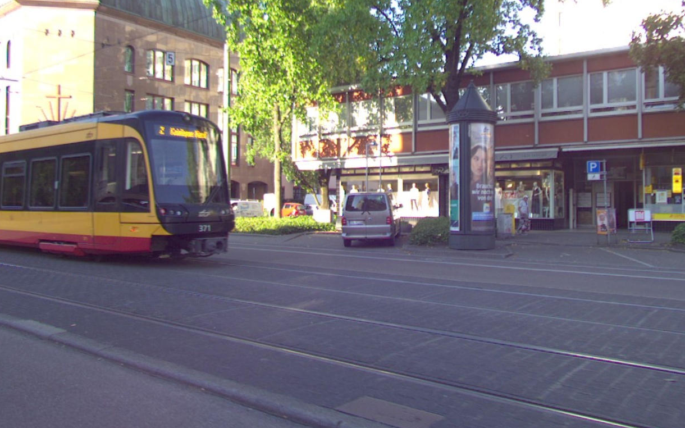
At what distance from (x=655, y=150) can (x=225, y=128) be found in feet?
66.4

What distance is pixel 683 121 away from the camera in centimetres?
2184

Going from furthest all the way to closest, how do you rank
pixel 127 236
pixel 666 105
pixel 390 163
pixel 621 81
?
1. pixel 390 163
2. pixel 666 105
3. pixel 621 81
4. pixel 127 236

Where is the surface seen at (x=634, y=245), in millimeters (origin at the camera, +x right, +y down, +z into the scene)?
(10267, 1078, 19044)

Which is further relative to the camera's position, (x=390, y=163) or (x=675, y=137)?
(x=390, y=163)

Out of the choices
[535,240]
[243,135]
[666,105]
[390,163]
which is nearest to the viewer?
[243,135]

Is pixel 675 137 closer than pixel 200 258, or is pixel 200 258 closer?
pixel 200 258

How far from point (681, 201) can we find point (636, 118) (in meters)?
4.23

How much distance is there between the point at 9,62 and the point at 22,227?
122 feet

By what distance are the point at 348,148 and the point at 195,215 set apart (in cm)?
2169

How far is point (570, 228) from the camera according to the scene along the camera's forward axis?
29.1 metres

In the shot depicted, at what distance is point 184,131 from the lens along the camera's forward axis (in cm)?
1197

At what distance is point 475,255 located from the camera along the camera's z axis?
16755mm

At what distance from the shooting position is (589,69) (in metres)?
24.0

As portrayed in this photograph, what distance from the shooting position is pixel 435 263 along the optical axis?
48.8 feet

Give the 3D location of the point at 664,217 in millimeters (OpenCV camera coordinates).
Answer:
(14404, 158, 24059)

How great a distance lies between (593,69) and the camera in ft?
78.6

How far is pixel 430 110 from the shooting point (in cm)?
2933

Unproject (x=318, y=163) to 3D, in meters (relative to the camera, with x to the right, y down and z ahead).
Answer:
(-1.44, -3.00, 34.21)

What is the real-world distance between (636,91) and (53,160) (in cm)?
2188

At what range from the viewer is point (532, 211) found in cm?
2834

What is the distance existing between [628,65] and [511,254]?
12.2 m
